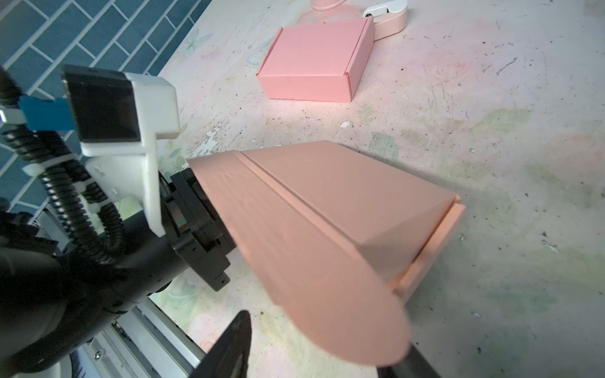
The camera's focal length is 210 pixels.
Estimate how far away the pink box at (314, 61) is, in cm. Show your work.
Actual size ≈ 11.1 cm
Opposite edges: (312, 100), (316, 24)
Apparent size = √((316 - 312)² + (100 - 24)²) = 76 px
Distance = focal length · actual size / apparent size = 210 · 11.1 / 76 = 30.7 cm
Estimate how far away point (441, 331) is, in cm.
17.7
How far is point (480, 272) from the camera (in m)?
0.182
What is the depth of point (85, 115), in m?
0.104
